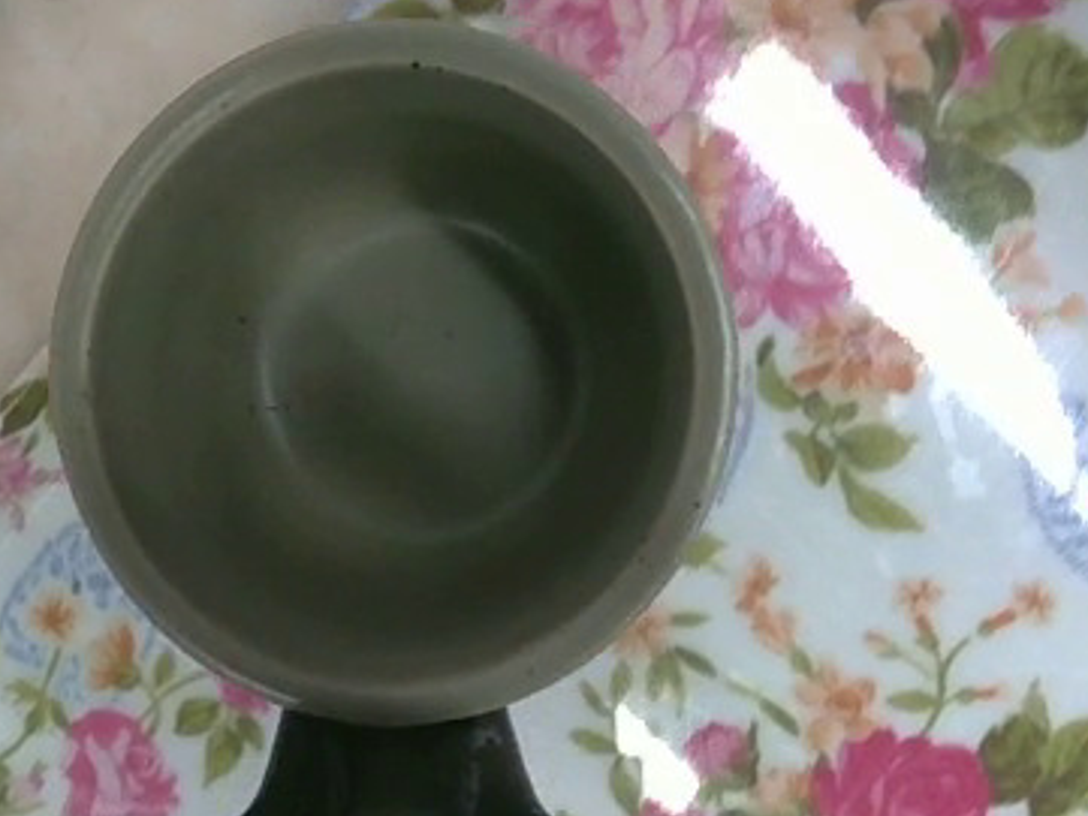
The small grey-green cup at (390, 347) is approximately 6.6 centimeters in width.
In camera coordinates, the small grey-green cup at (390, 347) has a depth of 14.6 centimeters.
